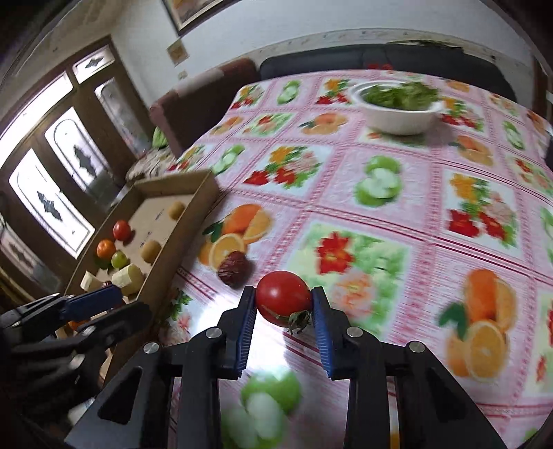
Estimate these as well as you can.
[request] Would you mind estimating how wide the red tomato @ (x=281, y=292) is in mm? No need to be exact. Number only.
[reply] 29
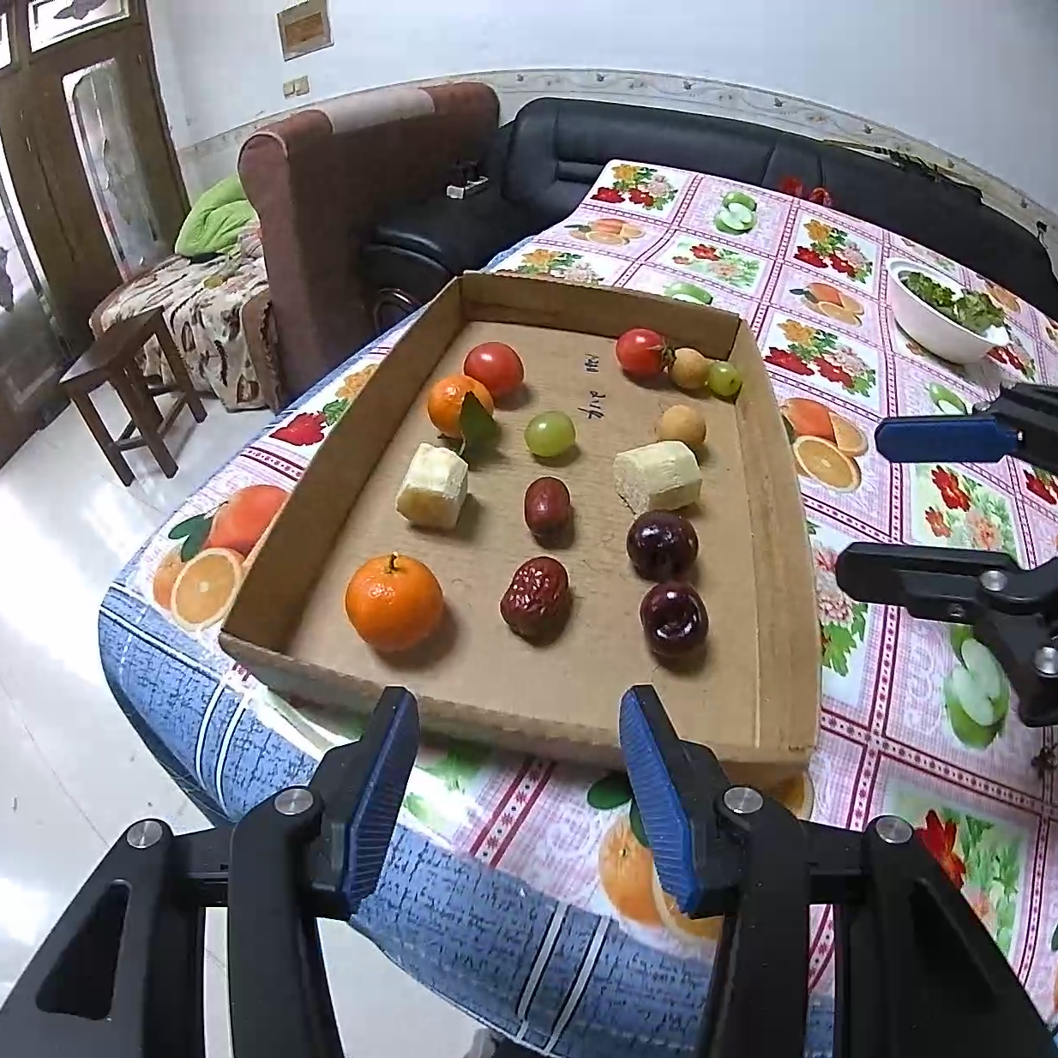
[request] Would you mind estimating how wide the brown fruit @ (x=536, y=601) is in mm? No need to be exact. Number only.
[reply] 25
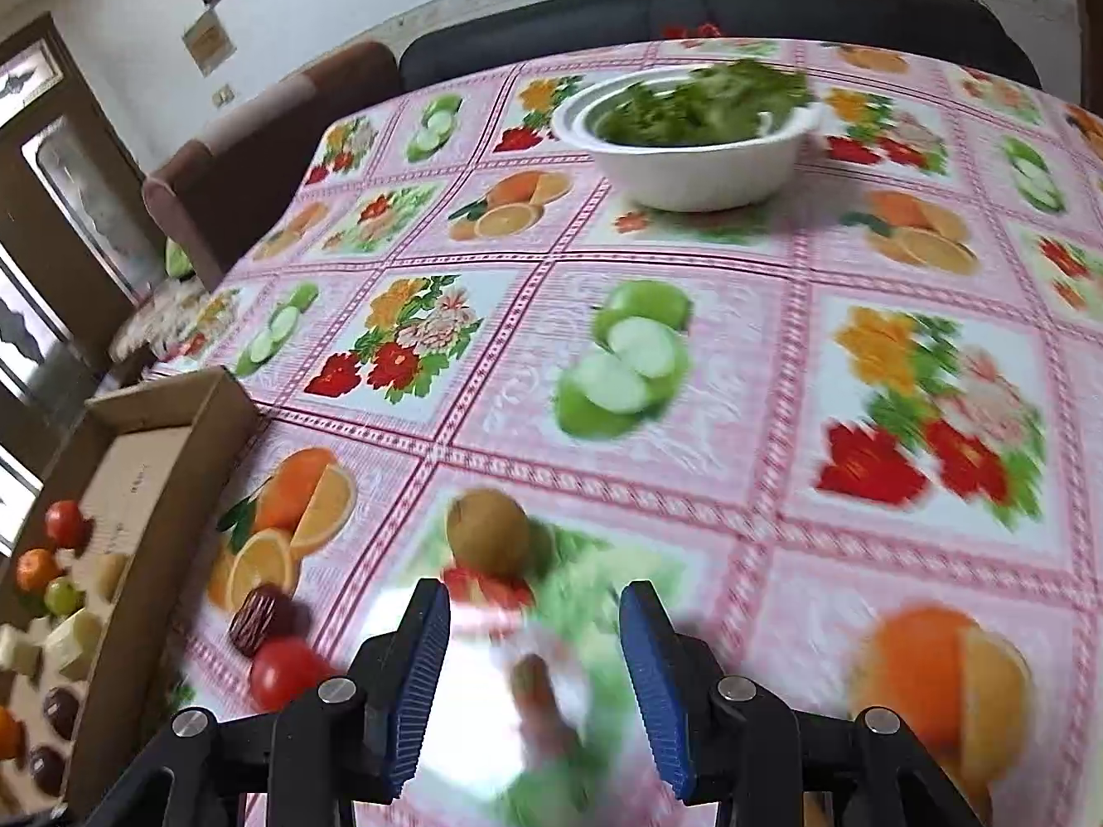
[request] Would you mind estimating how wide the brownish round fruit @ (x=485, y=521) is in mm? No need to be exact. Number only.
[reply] 25
